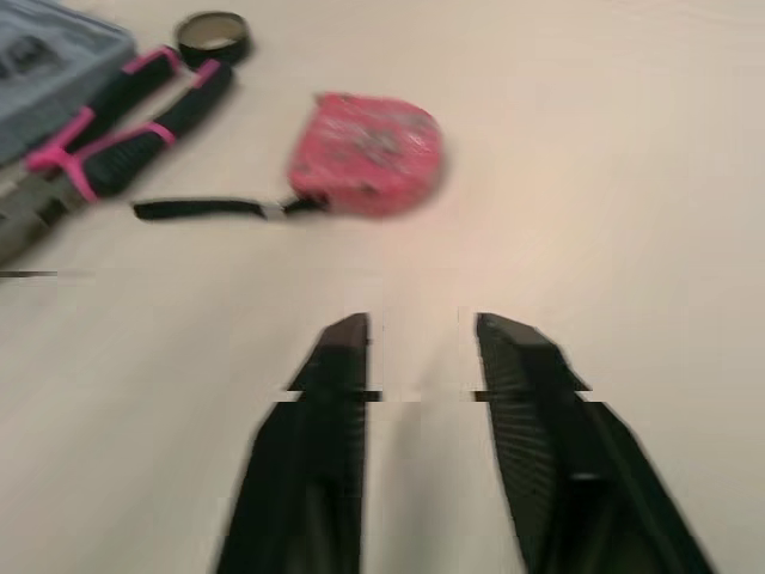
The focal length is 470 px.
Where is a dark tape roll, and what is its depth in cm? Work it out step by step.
Position in the image: (208, 35)
Edge pixels: (177, 42), (249, 35)
Size in pixels = sqrt((249 - 177)^2 + (42 - 35)^2) = 72 px
True size ≈ 3.8 cm
Depth = focal length * true size / size in pixels = 470 * 3.8 / 72 = 24.8 cm
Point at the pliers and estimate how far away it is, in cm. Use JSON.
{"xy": [84, 166], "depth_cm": 19.1}
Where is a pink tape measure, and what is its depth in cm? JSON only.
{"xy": [367, 158], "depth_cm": 18.4}
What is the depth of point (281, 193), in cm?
19.8
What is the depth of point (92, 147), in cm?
20.1
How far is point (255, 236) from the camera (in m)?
0.183
